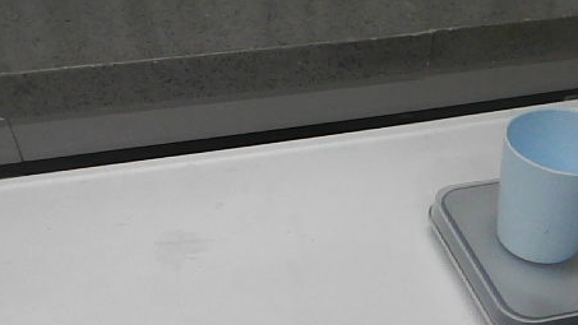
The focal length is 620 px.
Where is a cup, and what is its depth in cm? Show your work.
Location: (565, 157)
Endpoints: (547, 263), (572, 110)
Span in pixels = √((572 - 547)² + (263 - 110)²) = 155 px
True span ≈ 10.2 cm
Distance = focal length · true span / span in pixels = 620 · 10.2 / 155 = 40.8 cm
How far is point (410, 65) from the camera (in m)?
0.583
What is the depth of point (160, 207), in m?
0.526
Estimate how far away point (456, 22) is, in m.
0.583
